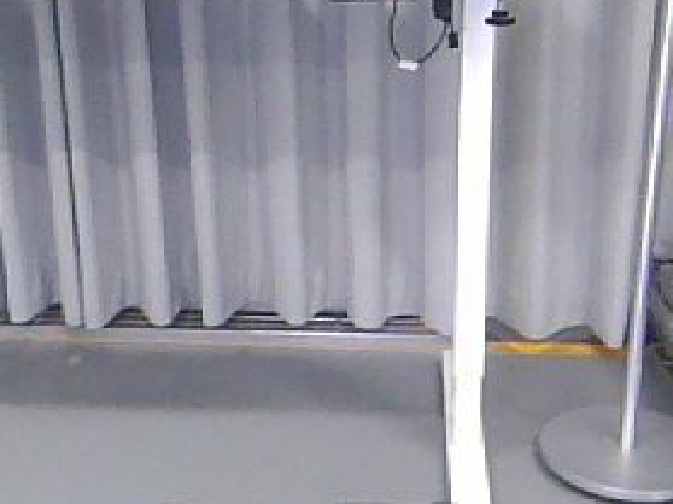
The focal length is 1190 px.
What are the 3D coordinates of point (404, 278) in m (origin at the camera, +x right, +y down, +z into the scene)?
(0.133, 0.053, 2.373)

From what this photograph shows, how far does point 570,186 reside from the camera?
226.2 centimetres

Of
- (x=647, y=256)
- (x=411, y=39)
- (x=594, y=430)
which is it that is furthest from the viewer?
(x=411, y=39)

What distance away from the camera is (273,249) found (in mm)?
2345

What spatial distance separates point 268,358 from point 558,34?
2.655ft

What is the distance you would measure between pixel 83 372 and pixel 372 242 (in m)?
0.61

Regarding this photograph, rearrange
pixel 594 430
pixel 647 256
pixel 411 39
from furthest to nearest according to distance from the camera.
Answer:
1. pixel 411 39
2. pixel 594 430
3. pixel 647 256

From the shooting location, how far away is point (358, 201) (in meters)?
2.29

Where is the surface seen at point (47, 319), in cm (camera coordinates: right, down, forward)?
(-58.8, 13.7, 240.8)

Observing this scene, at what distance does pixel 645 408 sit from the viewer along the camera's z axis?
209.5 centimetres

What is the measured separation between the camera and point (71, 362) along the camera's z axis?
2297 mm

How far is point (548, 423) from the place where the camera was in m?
2.01

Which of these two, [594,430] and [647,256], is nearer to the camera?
[647,256]

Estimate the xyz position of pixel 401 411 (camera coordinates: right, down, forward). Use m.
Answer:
(0.115, 0.283, 2.114)

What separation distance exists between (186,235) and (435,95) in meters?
0.56

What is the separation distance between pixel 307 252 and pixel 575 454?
69.5 cm

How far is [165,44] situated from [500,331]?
2.818 ft

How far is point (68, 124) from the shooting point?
222.6 cm

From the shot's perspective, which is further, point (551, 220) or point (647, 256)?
point (551, 220)

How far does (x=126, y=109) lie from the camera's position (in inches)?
87.66

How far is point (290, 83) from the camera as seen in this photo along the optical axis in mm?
2195

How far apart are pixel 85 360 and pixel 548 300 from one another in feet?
2.99
